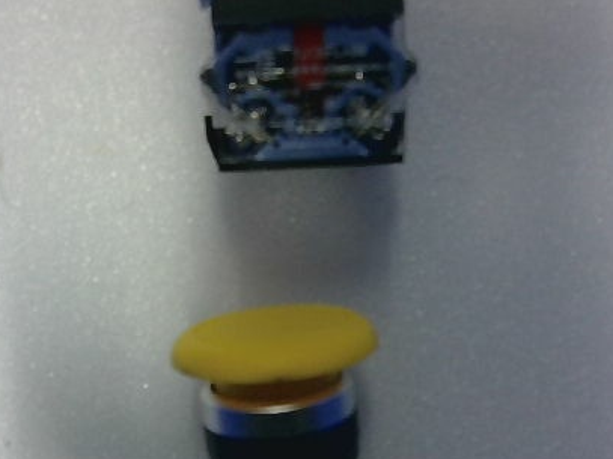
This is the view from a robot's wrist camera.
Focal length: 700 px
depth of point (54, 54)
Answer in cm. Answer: 14.3 centimetres
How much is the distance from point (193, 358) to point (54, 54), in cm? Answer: 7.0 centimetres
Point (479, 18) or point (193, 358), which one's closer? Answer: point (193, 358)
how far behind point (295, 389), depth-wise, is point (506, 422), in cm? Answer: 3.0 centimetres
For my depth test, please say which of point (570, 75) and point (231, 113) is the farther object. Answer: point (570, 75)
